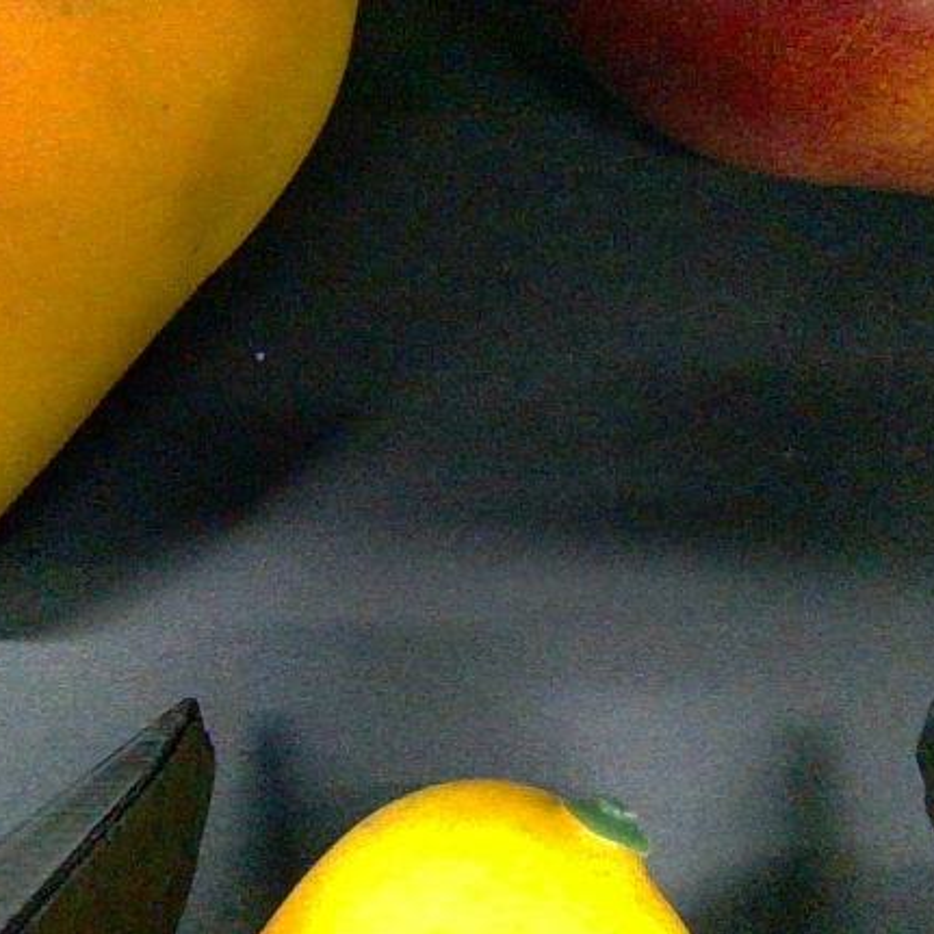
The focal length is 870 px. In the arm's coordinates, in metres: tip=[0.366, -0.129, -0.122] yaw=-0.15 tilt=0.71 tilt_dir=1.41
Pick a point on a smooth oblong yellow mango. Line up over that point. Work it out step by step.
Smooth oblong yellow mango: pixel (475, 932)
Going straight down, the gripper lands at: (530, 719)
Error right in the picture ≈ -0.008 m
Error up in the picture ≈ -0.017 m
Picture right, in the arm's axes = (cos(yaw), sin(yaw)) = (cos(-0.15), sin(-0.15)) = (0.989, -0.149)
Picture up, in the arm's axes = (-sin(yaw), cos(yaw)) = (0.149, 0.989)
Move = error right · picture right + error up · picture up = -0.008 · (0.989, -0.149) + (-0.017) · (0.149, 0.989) = (-0.010, -0.016) m
Target = tip + move = (0.366, -0.129) + (-0.010, -0.016) = (0.356, -0.145) m
Length of the move = √((-0.010)² + (-0.016)²) = 0.019 m
Lined up before moving (within 0.02 m)? 0.019 < 0.02, so yes
